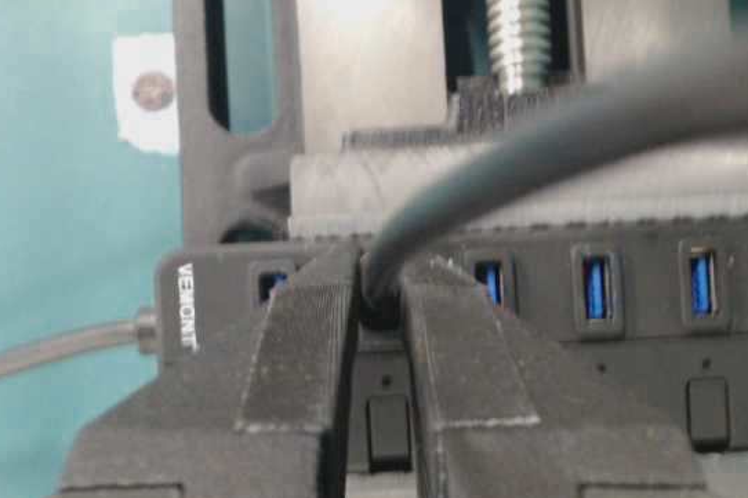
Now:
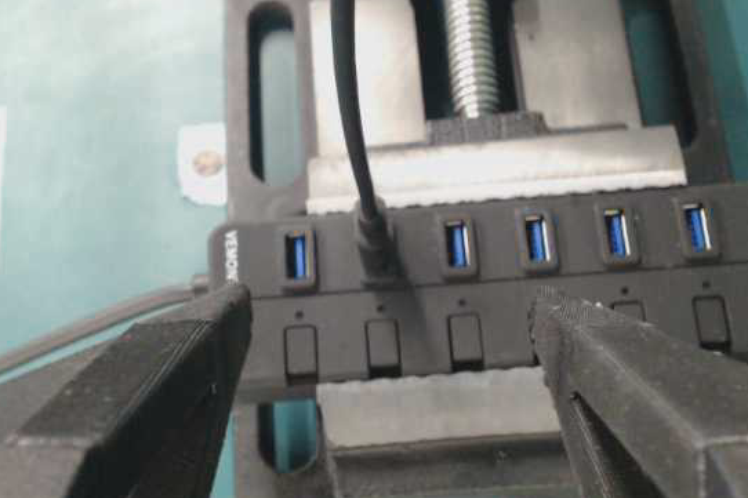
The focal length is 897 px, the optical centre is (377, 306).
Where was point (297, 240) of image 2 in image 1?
[275, 280]
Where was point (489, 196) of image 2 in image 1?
[536, 221]
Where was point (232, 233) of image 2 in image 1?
[187, 267]
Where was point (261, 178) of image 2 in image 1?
[225, 125]
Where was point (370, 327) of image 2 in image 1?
[372, 407]
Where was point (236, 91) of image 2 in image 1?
out of view
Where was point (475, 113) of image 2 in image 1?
[519, 81]
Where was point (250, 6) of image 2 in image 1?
out of view
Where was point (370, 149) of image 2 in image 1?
[376, 142]
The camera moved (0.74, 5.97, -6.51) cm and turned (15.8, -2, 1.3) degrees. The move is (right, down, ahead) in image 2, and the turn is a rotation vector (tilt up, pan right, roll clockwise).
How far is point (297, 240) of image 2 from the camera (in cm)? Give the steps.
In image 1: (275, 280)
Lens distortion: small
Without the rotation = (275, 280) rotated by (-15.8, 2, -1.3) degrees = (306, 534)
Disparity in y = 534 − 240 = 294 px
Pixels from centre = 534 − 306 = 228 px
Depth = (focal length × move down − pixels from centre × move ahead) / disparity = (897 × 5.97 − 228 × (-6.51)) / 294 = (5355.09 − (-1484.28)) / 294 = 6839.37 / 294 = 23.3 cm
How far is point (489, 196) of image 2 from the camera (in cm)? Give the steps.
In image 1: (536, 221)
Lens distortion: small
Without the rotation = (536, 221) rotated by (-15.8, 2, -1.3) degrees = (572, 467)
Disparity in y = 467 − 196 = 271 px
Pixels from centre = 467 − 306 = 161 px
Depth = (focal length × move down − pixels from centre × move ahead) / disparity = (897 × 5.97 − 161 × (-6.51)) / 271 = (5355.09 − (-1048.11)) / 271 = 6403.2 / 271 = 23.6 cm
